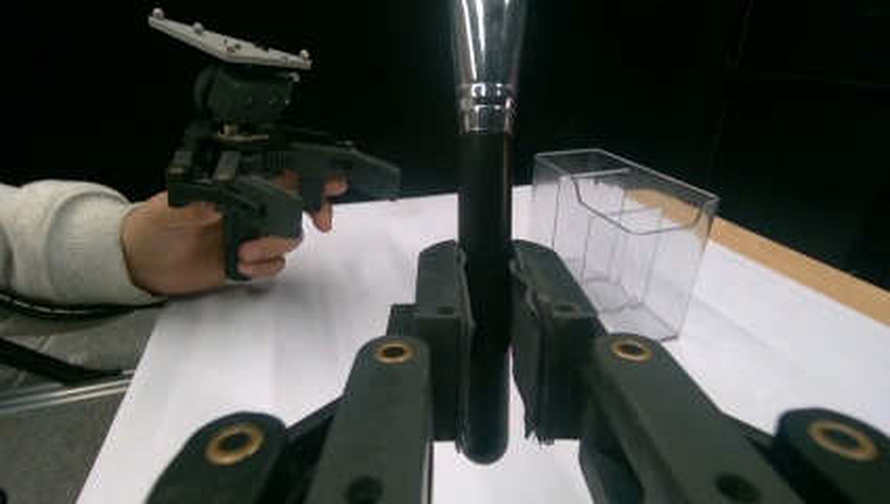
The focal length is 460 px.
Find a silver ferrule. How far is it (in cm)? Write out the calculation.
Location: (483, 53)
Opposite edges: (456, 67), (517, 67)
Span in pixels = 517 - 456 = 61 px
Actual span ~ 1.1 cm
Depth = focal length * actual span / span in pixels = 460 * 1.1 / 61 = 8.3 cm
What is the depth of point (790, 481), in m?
0.052
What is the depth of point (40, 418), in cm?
103.4
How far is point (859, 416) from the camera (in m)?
0.252
